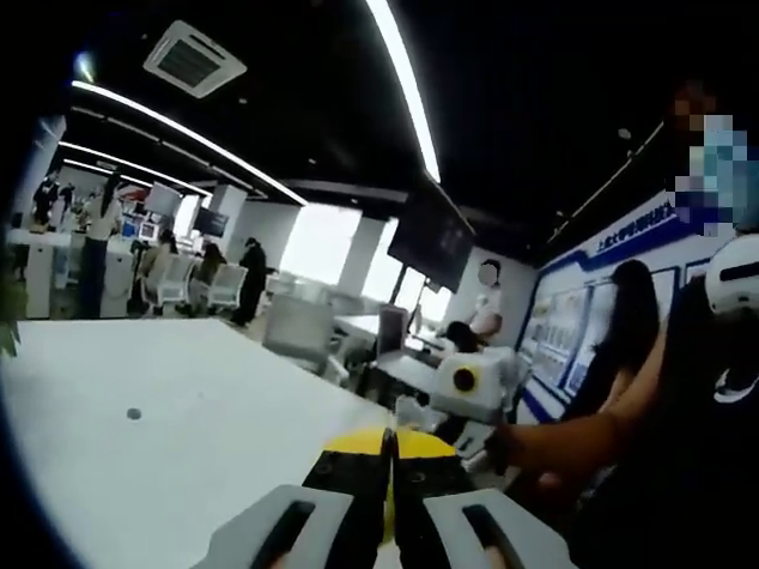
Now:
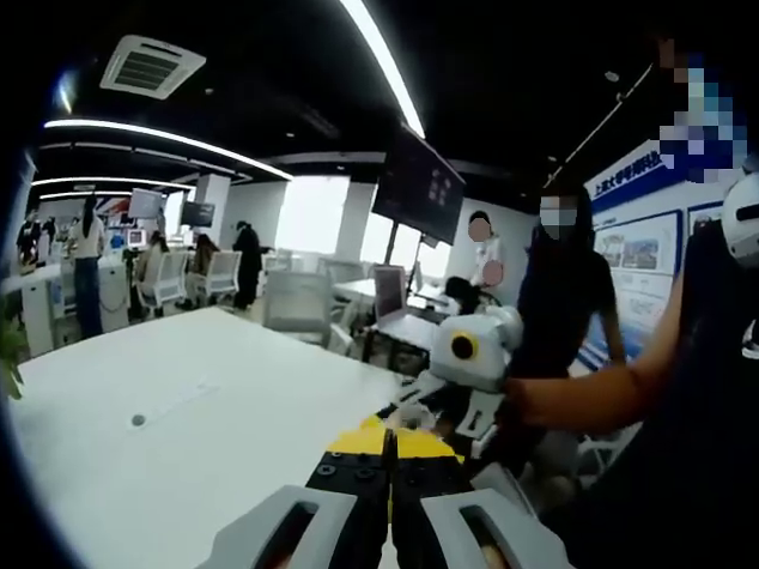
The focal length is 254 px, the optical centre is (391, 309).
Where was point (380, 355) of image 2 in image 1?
[374, 390]
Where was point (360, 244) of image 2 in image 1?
[364, 280]
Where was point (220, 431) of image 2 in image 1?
[215, 438]
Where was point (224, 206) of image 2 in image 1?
[236, 220]
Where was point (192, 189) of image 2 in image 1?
[208, 196]
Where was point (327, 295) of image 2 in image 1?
[327, 325]
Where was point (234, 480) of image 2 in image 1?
[224, 486]
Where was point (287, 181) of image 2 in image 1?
[301, 206]
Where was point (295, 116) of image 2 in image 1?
[320, 144]
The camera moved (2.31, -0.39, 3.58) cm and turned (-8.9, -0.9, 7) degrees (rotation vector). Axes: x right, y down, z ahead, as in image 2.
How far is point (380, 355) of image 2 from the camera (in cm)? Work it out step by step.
In image 1: (374, 390)
Lens distortion: small
Corrected for the turn = (374, 390) rotated by (8.9, 0.9, -7) degrees = (386, 349)
Disparity in x = 386 - 380 = 6 px, too small to triangulate
Estimated depth ~ 235.3 cm
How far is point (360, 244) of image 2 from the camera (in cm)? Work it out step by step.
In image 1: (364, 280)
Lens distortion: small
Corrected for the turn = (364, 280) rotated by (8.9, 0.9, -7) degrees = (361, 243)
Disparity in x = 361 - 360 = 1 px, too small to triangulate
Estimated depth ~ 496.6 cm
